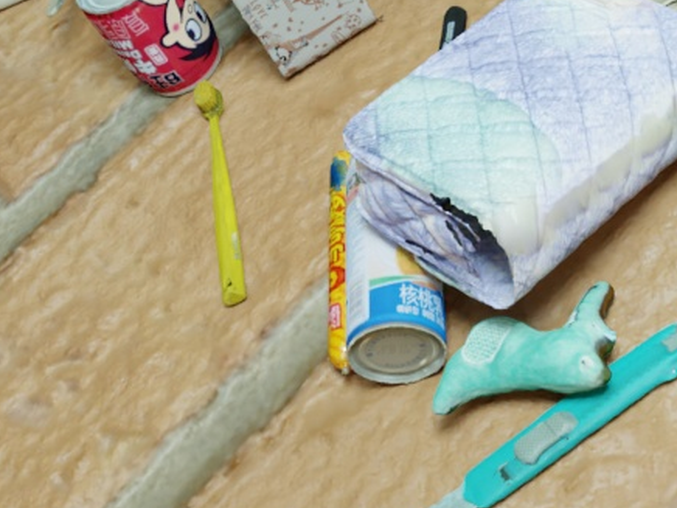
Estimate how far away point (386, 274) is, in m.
0.76
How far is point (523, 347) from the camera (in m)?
0.70
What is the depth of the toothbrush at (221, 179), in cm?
90.6
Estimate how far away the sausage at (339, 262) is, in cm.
82.0
